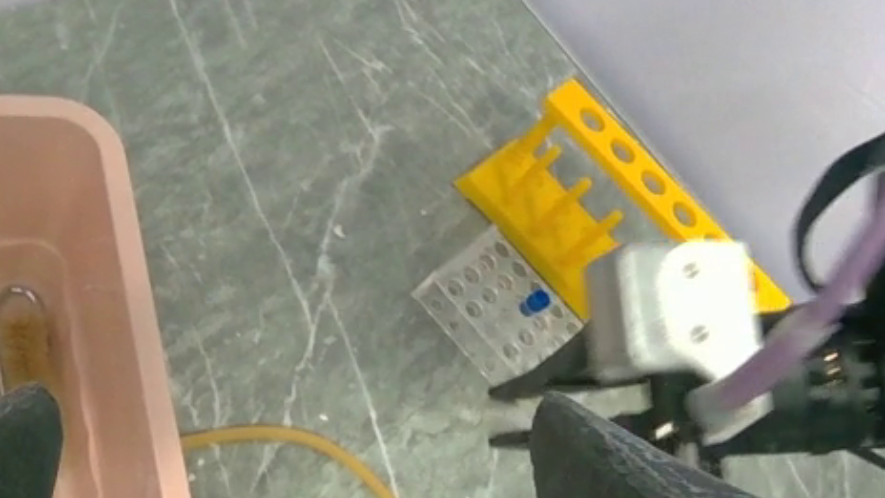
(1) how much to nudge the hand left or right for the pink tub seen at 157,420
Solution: 0.062 m to the left
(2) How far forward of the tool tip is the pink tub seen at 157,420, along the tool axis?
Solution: 0.092 m
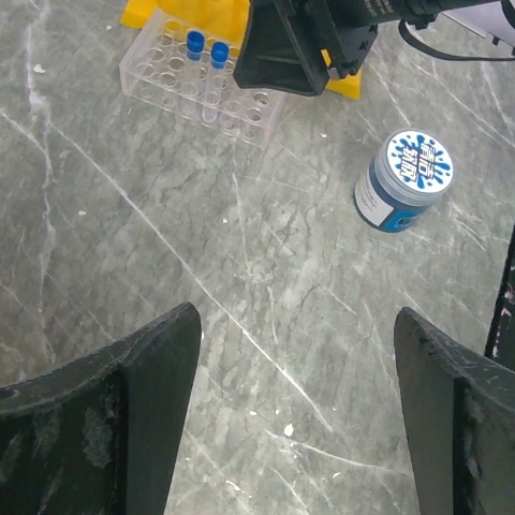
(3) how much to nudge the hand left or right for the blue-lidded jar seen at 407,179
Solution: 0.076 m to the right
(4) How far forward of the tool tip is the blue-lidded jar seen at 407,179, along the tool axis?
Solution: 0.196 m
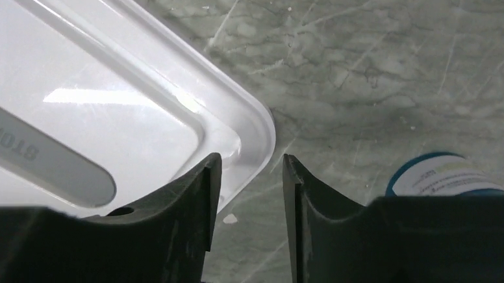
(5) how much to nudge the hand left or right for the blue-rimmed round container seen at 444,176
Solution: 0.113 m to the right
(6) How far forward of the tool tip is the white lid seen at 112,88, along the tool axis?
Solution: 0.042 m
